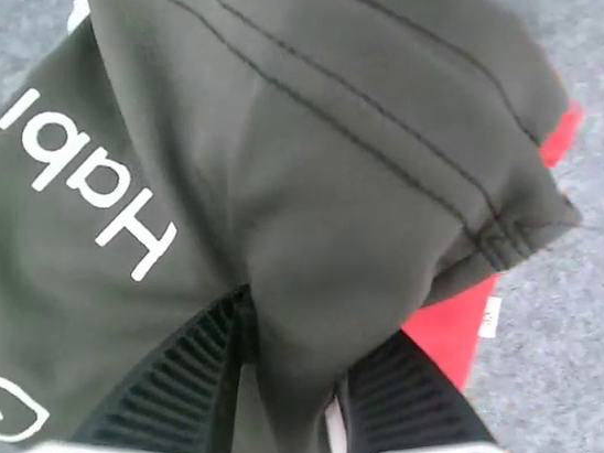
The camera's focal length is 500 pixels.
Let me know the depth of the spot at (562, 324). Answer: It's roughly 25.7 centimeters from the lens.
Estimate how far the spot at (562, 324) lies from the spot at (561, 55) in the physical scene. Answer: Best guess: 13.4 centimeters.
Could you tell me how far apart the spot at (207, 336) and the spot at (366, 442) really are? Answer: Straight line: 4.2 centimeters.
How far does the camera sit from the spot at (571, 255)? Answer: I'd say 25.2 centimeters.
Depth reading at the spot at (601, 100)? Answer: About 24.1 centimeters from the camera.
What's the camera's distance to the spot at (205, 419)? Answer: Somewhere near 8.8 centimeters.
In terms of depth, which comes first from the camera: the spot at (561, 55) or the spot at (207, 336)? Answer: It looks like the spot at (207, 336) is nearer.
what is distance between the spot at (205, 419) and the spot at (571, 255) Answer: Just about 22.5 centimeters.
